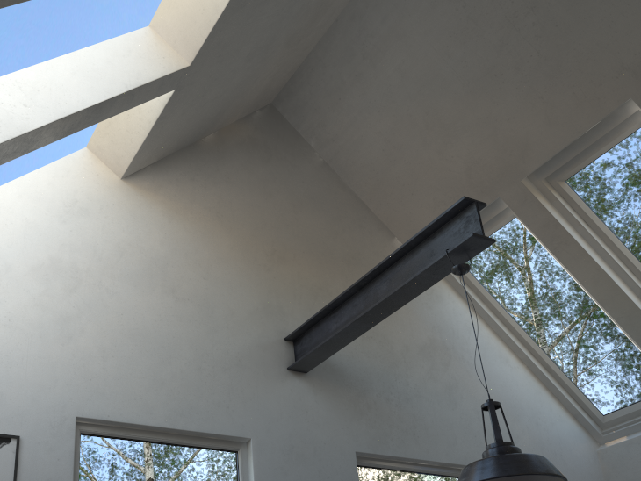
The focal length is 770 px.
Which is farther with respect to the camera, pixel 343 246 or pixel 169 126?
pixel 343 246

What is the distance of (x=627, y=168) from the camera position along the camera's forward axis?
4.81 meters

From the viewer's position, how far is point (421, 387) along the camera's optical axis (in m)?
5.01

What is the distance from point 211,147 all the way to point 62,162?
106 centimetres

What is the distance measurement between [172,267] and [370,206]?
178 cm

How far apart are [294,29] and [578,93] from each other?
1631mm

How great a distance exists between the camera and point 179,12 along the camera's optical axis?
3.71 meters

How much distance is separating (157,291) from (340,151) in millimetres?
1901

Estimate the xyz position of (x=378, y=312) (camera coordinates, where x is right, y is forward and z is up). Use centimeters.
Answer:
(29, 395, -37)

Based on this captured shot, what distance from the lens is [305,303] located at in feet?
15.8

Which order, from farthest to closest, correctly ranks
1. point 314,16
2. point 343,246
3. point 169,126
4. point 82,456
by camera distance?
point 343,246 > point 314,16 > point 169,126 > point 82,456

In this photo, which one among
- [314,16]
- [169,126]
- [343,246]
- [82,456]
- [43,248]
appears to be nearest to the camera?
[82,456]

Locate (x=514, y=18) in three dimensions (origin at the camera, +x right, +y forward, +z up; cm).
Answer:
(108, 455, 122)

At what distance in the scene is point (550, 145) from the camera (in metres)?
4.78

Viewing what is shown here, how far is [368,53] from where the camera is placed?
16.7 feet

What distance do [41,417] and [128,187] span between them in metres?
1.56

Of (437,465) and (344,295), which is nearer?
(344,295)

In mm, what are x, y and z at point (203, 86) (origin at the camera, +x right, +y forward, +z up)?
(-634, 4247, 838)

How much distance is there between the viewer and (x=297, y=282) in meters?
4.89

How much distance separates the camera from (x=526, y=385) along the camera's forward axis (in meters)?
5.60

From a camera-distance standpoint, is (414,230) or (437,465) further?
(414,230)

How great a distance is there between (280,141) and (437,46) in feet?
4.14

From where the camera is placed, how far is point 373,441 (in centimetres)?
457
